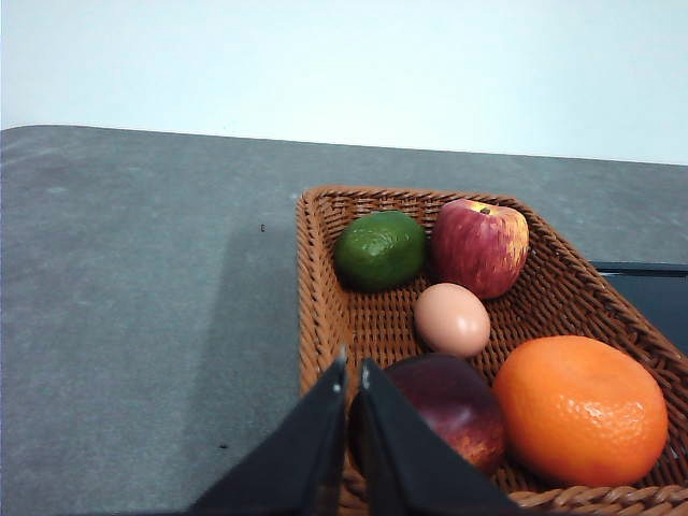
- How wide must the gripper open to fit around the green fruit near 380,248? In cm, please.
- 7.1 cm
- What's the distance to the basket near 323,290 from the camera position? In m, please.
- 0.286 m
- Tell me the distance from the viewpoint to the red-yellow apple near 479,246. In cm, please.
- 34.1 cm
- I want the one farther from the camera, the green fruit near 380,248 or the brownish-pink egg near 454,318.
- The green fruit
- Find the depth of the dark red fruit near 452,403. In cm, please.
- 20.3 cm
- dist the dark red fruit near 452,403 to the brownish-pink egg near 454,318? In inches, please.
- 3.8 in
